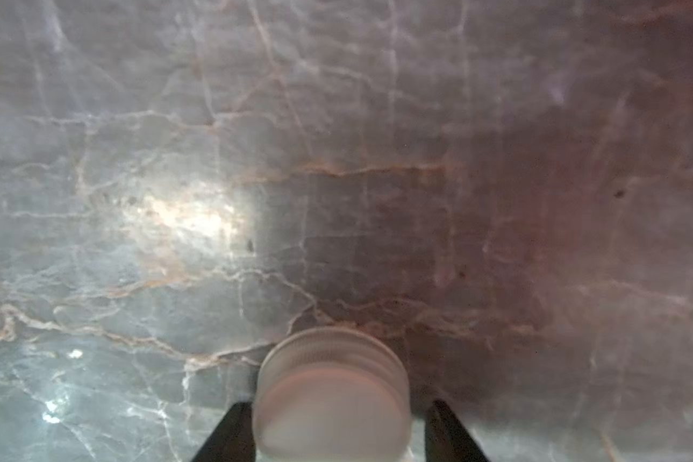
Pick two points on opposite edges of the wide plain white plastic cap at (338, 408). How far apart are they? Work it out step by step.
Actual size ≈ 3.7 cm
Opposite edges: (254, 408), (409, 408)
Size in the image = 409 - 254 = 155 px
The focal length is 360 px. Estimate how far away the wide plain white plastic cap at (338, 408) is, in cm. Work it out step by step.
Distance = focal length · actual size / size in the image = 360 · 3.7 / 155 = 8.6 cm
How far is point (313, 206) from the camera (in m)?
0.08
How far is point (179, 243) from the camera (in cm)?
8.5
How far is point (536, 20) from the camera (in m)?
0.07
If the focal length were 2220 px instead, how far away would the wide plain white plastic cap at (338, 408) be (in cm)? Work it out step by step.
Distance = focal length · actual size / size in the image = 2220 · 3.7 / 155 = 53.0 cm
